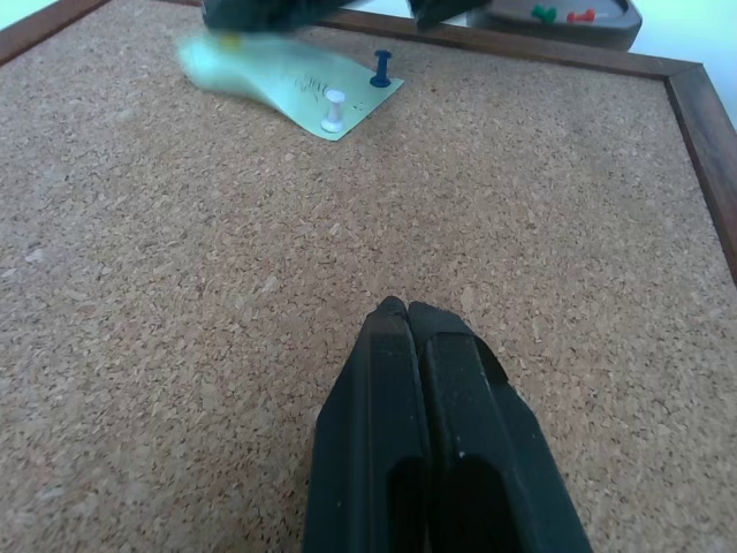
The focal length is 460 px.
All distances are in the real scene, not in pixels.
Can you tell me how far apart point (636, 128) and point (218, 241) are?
0.509 feet

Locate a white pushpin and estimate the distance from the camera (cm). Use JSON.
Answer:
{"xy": [334, 111], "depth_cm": 15.1}

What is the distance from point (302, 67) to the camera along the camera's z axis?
0.180 metres

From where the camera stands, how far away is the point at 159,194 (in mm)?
131

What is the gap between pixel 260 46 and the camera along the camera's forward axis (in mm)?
180

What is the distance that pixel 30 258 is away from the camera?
113 millimetres

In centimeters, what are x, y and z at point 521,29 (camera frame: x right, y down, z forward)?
(7.9, -13.0, 23.0)

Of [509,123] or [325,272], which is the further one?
[509,123]

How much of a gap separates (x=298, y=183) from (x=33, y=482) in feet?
0.311

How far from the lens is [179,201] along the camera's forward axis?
0.424 ft

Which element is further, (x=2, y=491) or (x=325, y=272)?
(x=325, y=272)

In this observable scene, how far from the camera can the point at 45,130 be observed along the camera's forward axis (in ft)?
0.485

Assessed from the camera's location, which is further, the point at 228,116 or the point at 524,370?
the point at 228,116

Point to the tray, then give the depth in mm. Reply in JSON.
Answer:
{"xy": [564, 17], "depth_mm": 229}

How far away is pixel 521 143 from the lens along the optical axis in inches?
6.17

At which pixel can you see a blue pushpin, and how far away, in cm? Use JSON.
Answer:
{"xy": [380, 68], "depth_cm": 17.4}

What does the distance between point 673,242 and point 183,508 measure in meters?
0.141

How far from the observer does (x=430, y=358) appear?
7.5 cm

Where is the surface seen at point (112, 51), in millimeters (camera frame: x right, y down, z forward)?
(-106, -95, 184)

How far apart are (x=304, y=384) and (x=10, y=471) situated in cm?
5.6
